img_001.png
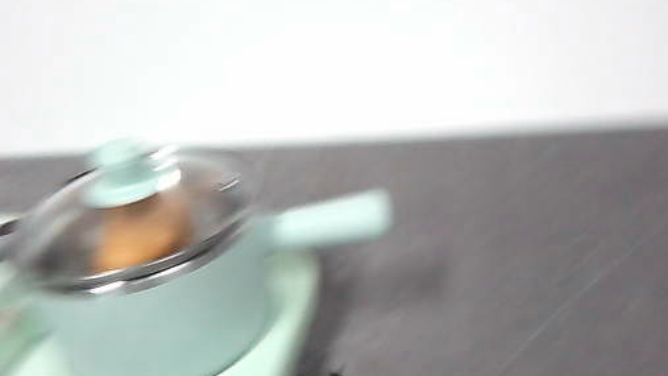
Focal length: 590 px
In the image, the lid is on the left.
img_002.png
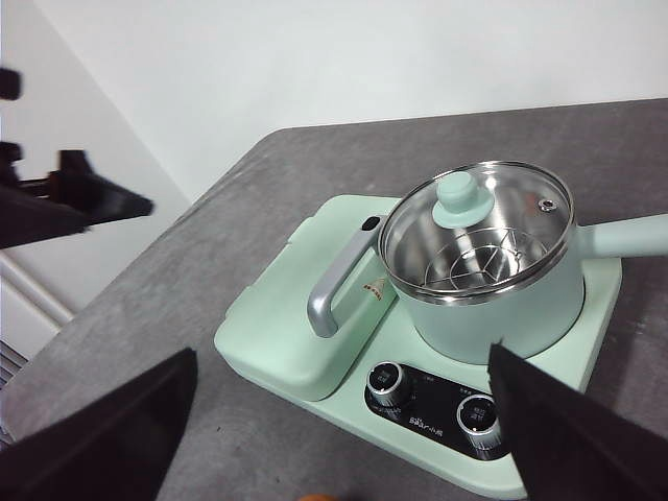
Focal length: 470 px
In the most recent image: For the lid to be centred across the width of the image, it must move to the left.
